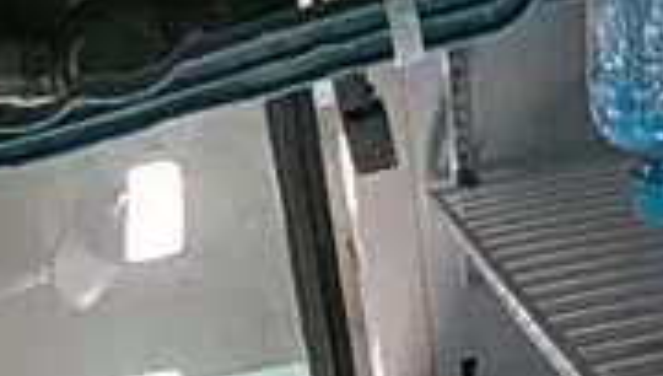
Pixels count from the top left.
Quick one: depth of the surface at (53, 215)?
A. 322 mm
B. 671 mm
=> B. 671 mm
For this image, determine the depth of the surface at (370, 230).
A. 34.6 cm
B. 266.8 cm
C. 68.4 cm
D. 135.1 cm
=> C. 68.4 cm
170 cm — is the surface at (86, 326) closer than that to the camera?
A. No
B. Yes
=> B. Yes
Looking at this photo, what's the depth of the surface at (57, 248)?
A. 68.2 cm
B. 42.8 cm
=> A. 68.2 cm
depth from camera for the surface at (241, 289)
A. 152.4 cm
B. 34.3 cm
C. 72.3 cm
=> C. 72.3 cm
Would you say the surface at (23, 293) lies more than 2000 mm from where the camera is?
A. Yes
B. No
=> B. No
